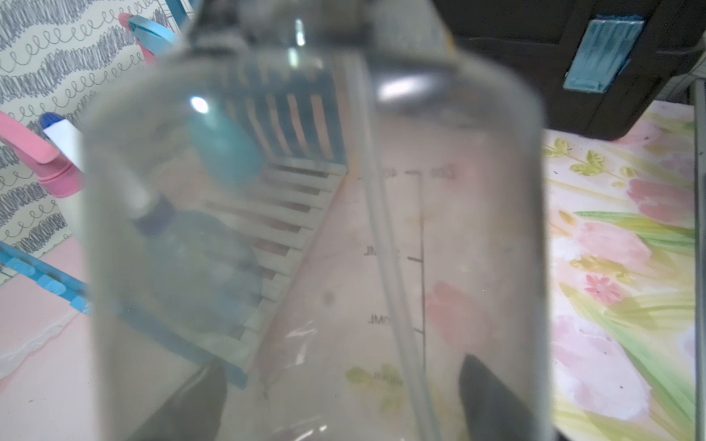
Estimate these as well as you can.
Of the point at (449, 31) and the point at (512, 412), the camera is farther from the point at (449, 31).
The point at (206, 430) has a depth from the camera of 221 mm.
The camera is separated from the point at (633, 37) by 303 mm.
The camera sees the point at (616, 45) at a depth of 313 mm.
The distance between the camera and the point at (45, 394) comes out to 270 mm.
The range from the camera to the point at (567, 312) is 262 mm.
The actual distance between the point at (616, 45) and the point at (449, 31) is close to 190 mm.
